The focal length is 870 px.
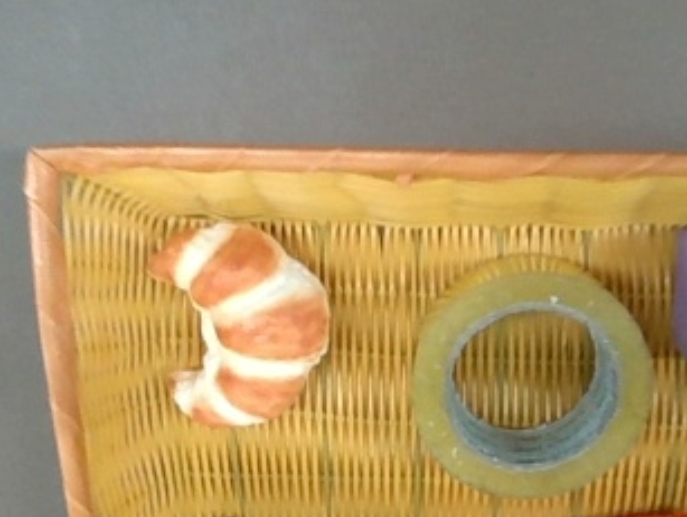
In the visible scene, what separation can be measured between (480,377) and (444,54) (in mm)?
161

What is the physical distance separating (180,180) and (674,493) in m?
0.296

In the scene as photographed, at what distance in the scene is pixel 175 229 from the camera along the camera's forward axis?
442mm

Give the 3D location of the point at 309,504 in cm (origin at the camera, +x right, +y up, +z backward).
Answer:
(-1.8, -13.3, -46.1)

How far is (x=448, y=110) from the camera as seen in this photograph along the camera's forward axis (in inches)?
16.85

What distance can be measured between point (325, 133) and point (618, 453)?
0.685ft

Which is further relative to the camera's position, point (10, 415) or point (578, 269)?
point (10, 415)

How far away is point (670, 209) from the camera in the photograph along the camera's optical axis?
39.7 centimetres

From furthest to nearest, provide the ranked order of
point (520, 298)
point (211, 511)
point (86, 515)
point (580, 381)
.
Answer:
point (211, 511) → point (580, 381) → point (86, 515) → point (520, 298)

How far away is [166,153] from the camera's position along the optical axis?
0.382 m

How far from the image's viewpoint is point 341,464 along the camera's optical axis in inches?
17.96

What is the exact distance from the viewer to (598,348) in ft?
1.363

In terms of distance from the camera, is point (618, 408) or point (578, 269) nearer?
point (618, 408)

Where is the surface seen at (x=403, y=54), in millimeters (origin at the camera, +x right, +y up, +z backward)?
(30, 97, -426)

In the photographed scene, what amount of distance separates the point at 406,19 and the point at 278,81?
68 mm

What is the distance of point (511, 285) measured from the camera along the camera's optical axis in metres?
0.384

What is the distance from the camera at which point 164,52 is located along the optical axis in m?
0.438

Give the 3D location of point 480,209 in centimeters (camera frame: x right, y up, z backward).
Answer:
(6.5, 2.3, -41.1)

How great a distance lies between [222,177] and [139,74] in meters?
0.085

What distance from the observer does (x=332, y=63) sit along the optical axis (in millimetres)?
430

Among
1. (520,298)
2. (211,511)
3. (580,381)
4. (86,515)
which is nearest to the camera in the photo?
(520,298)

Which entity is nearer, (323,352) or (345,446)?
(323,352)

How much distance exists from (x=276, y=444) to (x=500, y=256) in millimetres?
153
